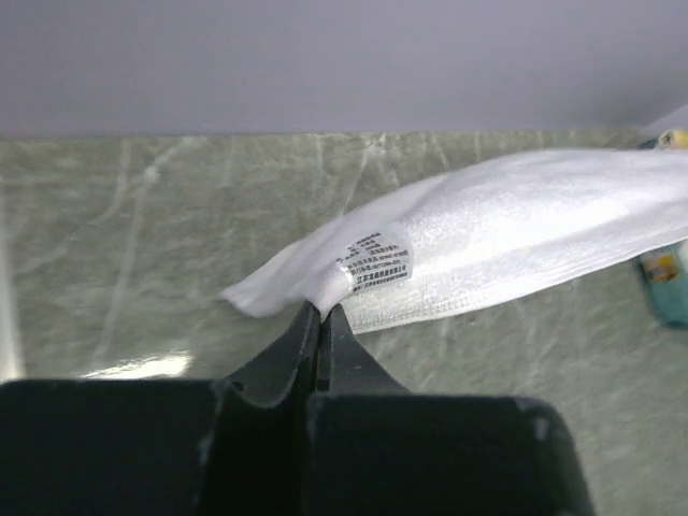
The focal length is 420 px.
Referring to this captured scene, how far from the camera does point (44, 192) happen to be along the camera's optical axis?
1.336 feet

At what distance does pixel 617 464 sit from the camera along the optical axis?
612 millimetres

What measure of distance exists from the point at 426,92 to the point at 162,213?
35.2 cm

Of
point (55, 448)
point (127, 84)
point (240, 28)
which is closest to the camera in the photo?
point (55, 448)

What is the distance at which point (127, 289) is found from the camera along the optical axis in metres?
0.41

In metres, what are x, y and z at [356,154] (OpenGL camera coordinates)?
(0.019, 0.144, -0.570)

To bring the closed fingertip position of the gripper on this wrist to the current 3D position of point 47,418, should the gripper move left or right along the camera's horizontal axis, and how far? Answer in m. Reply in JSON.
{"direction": "left", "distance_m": 0.017}

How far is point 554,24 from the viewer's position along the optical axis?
46.4 centimetres

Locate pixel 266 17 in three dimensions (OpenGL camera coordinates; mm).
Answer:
(-65, 208, -357)

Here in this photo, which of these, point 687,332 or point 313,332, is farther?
point 687,332

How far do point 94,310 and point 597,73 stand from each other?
717 millimetres

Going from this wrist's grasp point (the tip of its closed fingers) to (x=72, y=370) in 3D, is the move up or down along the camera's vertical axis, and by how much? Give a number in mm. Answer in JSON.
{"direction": "down", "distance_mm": 82}

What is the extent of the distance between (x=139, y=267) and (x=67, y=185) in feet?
0.35

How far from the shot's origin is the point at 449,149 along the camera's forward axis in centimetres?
64.2

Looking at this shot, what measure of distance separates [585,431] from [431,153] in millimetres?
463

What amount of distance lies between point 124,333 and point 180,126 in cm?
23.5

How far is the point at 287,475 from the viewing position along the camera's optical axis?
0.206ft

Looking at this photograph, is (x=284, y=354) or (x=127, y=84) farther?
(x=127, y=84)

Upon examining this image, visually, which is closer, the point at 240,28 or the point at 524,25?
the point at 240,28

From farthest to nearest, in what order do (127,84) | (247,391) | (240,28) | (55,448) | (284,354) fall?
(127,84) → (240,28) → (284,354) → (247,391) → (55,448)

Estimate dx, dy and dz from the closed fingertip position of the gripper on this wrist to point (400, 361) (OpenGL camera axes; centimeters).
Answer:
(7.7, -10.6, -36.5)

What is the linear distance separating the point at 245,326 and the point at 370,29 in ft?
1.06

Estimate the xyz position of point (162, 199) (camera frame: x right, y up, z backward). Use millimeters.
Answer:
(-193, 66, -451)

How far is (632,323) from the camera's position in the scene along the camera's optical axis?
2.328ft

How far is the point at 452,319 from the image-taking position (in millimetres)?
560

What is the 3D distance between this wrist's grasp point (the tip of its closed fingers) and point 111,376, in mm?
331

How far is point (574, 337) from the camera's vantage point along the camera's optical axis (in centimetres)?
64.5
